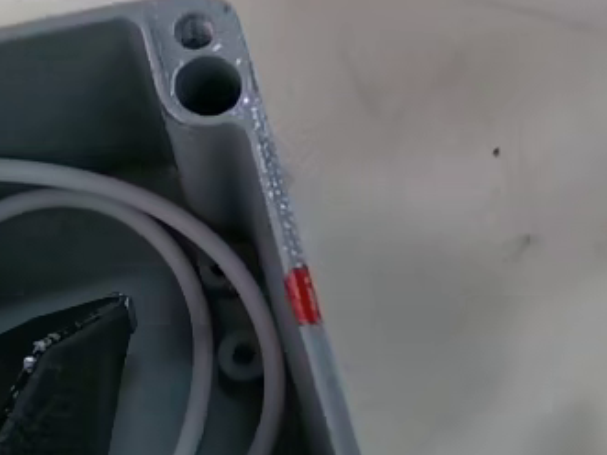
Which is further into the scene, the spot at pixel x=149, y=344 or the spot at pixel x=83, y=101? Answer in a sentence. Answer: Out of the spot at pixel x=149, y=344 and the spot at pixel x=83, y=101, the one further from the camera is the spot at pixel x=149, y=344.
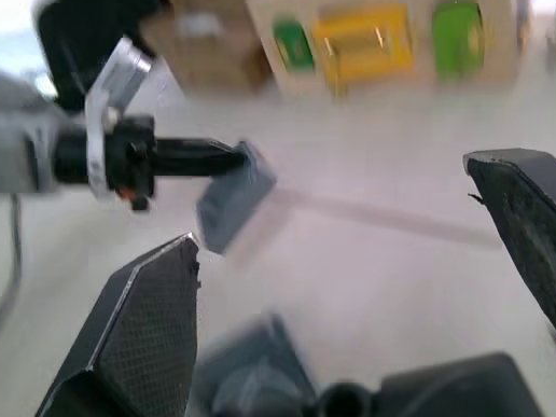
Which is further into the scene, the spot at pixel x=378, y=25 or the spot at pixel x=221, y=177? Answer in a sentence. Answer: Out of the spot at pixel x=378, y=25 and the spot at pixel x=221, y=177, the one further from the camera is the spot at pixel x=378, y=25.
